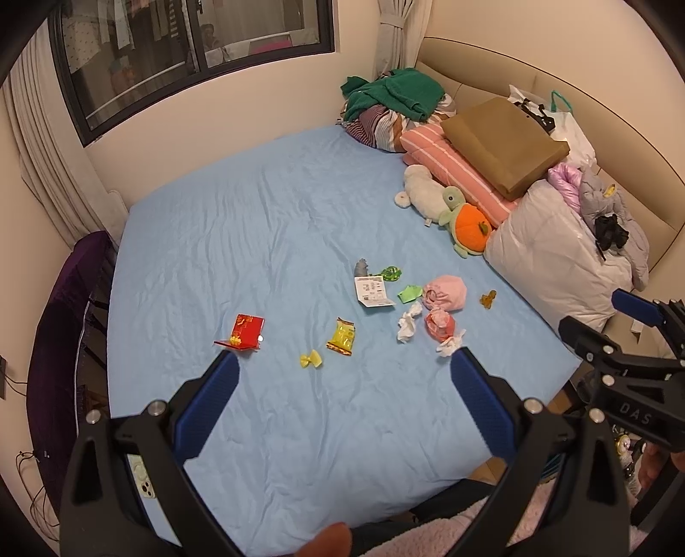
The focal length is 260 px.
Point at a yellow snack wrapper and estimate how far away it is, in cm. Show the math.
Pixel: (341, 336)
Opposite edges: (337, 352), (350, 321)
Size in the image = √((350 − 337)² + (352 − 321)²) = 34 px
Actual size ≈ 8.5 cm
Distance = focal length × actual size ÷ size in the image = 260 × 8.5 ÷ 34 = 65.0 cm
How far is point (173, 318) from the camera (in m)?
0.709
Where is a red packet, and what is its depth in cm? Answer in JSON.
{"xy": [245, 331], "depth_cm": 68.0}
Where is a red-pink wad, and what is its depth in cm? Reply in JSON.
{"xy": [440, 323], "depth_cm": 63.4}
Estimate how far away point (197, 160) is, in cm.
122.6
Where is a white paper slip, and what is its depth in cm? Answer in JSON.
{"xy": [371, 291], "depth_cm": 73.5}
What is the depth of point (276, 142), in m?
1.326
